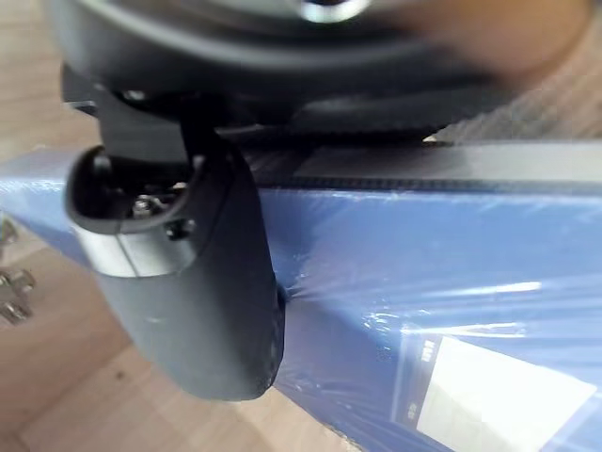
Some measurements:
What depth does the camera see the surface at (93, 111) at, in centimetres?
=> About 5.1 cm
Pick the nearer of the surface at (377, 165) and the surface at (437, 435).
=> The surface at (377, 165)
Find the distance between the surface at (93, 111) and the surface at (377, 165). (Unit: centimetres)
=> About 5.6 cm
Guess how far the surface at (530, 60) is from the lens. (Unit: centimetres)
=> About 5.3 cm
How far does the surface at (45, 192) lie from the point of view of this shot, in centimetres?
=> About 9.2 cm
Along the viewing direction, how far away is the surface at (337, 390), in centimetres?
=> About 12.6 cm
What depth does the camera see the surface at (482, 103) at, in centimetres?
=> About 5.4 cm
